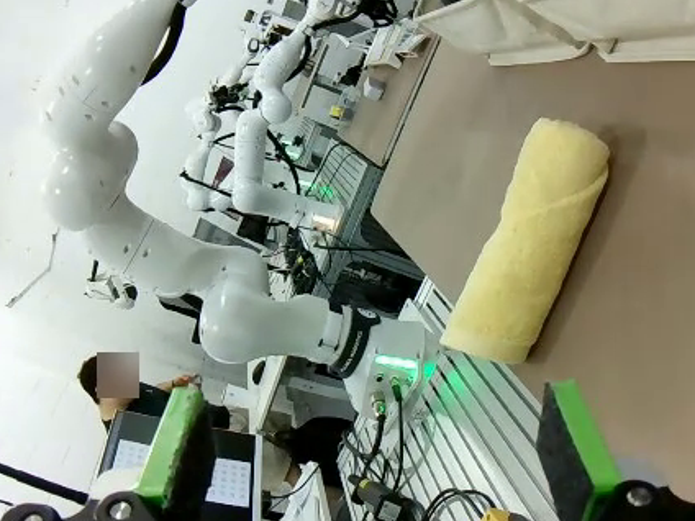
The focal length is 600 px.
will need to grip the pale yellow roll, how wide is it Around 0.067 m across.
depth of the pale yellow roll It's roughly 0.489 m from the lens.
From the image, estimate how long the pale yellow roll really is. It's about 0.211 m long.
